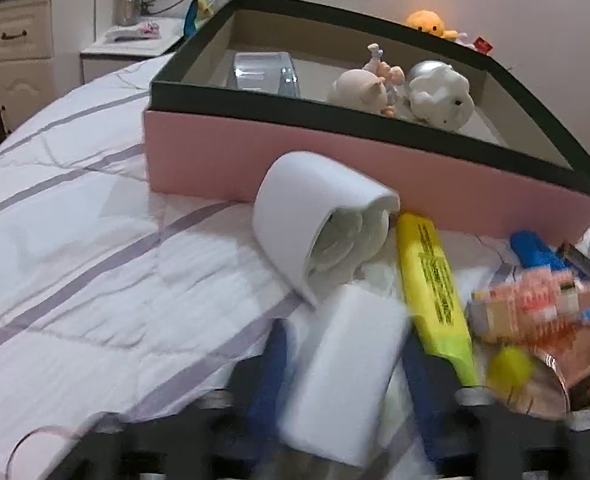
Query: Of the yellow highlighter near column 435, row 283 and the white tape-dispenser shell near column 319, row 224, which has the smaller depth?
Result: white tape-dispenser shell
Query: Of the white charger block near column 349, row 373 and the striped bedspread near column 68, row 283, which has the smaller depth?
Result: white charger block
Query: Of the surface at column 197, row 151 and the surface at column 171, row 0, which has the smaller depth?
Result: surface at column 197, row 151
Query: Of the surface at column 263, row 322 and the surface at column 61, row 121, which has the smaller depth?
Result: surface at column 263, row 322
